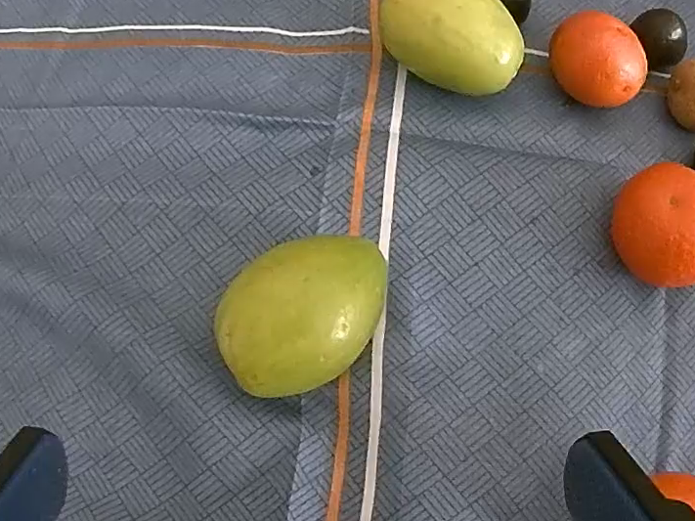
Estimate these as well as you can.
<question>how wide would u say the green fruit @ (297, 316) is
(Unit: centimetres) Just the number.</question>
<answer>4.9</answer>
